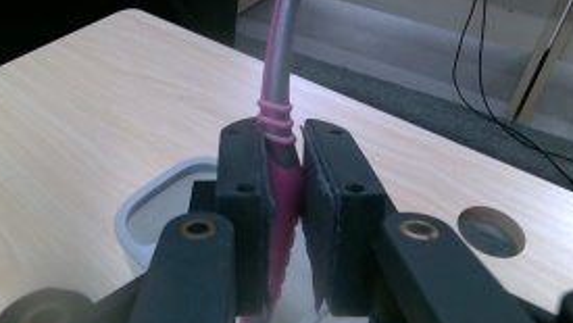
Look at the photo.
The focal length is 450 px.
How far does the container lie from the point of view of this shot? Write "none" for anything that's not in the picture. 9.8 inches
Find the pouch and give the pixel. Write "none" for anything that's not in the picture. none
